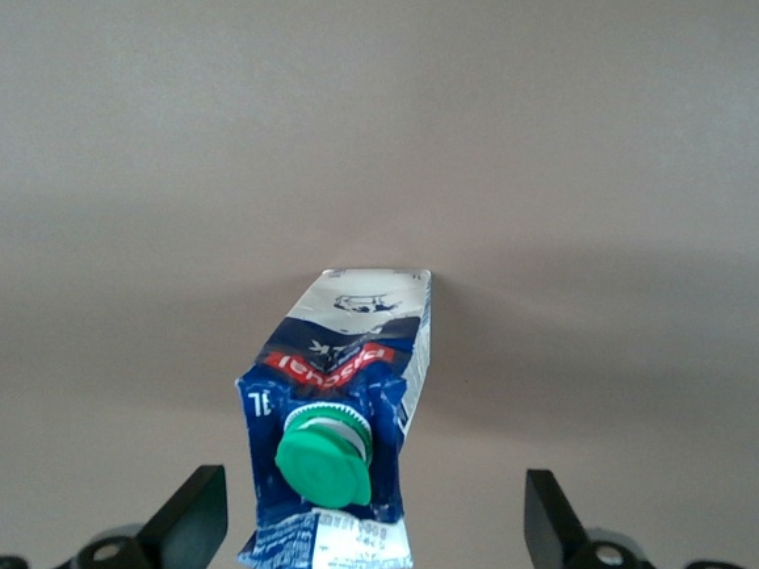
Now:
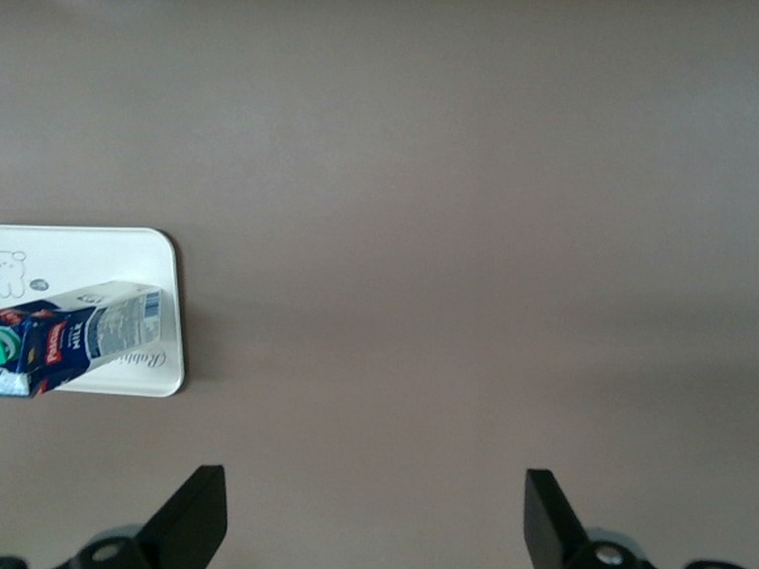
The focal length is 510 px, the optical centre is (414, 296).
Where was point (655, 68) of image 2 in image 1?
[730, 12]
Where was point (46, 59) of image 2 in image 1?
out of view
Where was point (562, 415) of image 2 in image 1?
[502, 540]
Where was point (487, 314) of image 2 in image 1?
hidden
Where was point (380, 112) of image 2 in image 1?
[242, 26]
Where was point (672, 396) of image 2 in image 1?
[665, 527]
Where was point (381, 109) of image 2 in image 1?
[245, 22]
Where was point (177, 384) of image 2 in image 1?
out of view
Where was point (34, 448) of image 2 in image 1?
out of view
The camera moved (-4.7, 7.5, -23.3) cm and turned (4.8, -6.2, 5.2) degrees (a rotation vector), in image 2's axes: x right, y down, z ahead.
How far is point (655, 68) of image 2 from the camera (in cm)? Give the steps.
Match in image 1: (730, 12)
Lens distortion: small
Without the rotation = (730, 12) rotated by (-4.8, 6.2, -5.2) degrees = (768, 17)
Shift in x = 768 − 655 = 113 px
Pixels from centre = 768 − 414 = 354 px
Depth = (focal length × move right − pixels from centre × move ahead) ÷ shift = (510 × (-4.7) − 354 × (-23.3)) ÷ 113 = (-2397 − (-8248.2)) ÷ 113 = 5851.2 ÷ 113 = 51.8 cm
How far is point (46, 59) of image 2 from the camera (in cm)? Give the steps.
Match in image 1: out of view, so can't triangulate
Depth by eye ≈ 61.2 cm
